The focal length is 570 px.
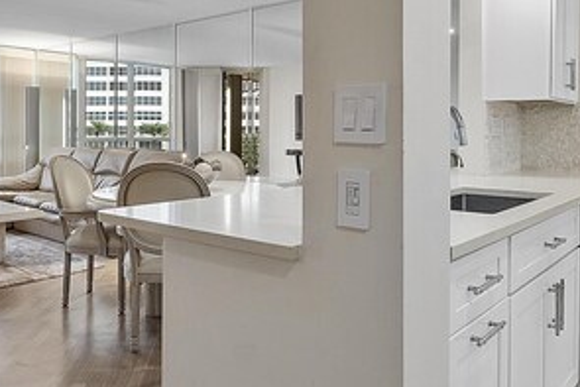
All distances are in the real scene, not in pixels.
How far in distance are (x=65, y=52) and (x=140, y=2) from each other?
3.66 m

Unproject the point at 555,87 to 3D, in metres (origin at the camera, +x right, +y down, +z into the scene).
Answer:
(1.48, -0.60, 3.15)

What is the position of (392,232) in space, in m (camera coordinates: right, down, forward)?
(0.20, 0.07, 1.11)

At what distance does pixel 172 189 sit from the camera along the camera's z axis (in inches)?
117

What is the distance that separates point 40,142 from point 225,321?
304 inches

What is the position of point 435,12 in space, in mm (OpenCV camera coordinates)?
(299, -376, 1146)

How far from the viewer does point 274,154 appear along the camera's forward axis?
5.38m

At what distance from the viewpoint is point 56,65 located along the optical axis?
8381 millimetres

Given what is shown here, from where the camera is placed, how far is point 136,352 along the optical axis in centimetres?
306

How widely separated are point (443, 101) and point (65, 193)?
10.3 feet

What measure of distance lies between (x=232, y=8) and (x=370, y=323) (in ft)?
15.1

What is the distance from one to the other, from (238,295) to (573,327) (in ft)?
5.21

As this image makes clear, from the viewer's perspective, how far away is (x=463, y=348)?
4.71 ft

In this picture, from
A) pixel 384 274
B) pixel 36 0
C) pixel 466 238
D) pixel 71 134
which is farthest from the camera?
pixel 71 134

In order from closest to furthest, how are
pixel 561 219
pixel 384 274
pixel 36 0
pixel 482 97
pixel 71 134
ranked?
pixel 384 274, pixel 561 219, pixel 482 97, pixel 36 0, pixel 71 134

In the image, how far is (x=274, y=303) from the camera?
1.36 metres

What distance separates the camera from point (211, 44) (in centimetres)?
601

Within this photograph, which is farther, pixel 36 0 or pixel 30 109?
pixel 30 109

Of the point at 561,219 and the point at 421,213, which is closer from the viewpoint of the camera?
the point at 421,213

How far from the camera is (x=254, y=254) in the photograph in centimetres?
138

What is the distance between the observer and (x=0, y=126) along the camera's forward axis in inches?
322

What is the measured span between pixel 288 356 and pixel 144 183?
6.03ft
